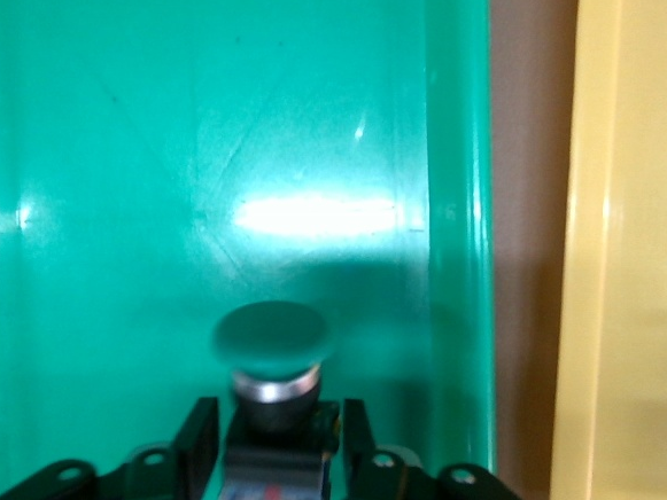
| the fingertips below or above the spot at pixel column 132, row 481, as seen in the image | Above |
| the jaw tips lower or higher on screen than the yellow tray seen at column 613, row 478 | Higher |
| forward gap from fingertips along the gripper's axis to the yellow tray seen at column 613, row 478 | 0.8 inches |
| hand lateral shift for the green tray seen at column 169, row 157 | Left by 2.2 inches |
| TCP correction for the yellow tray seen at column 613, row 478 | Right by 5.5 inches, down by 1.4 inches |
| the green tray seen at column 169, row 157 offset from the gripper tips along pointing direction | 2.3 inches |
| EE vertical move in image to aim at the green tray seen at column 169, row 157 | Up |
